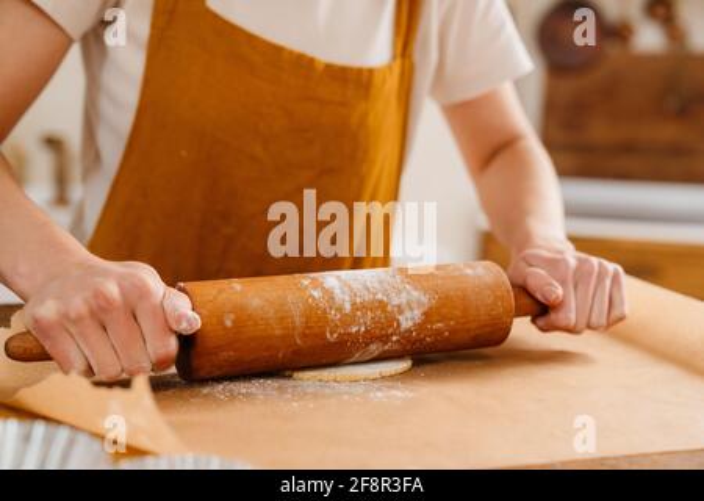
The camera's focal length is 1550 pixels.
Query: How long is it, the rolled dough?
Result: Approx. 95 mm
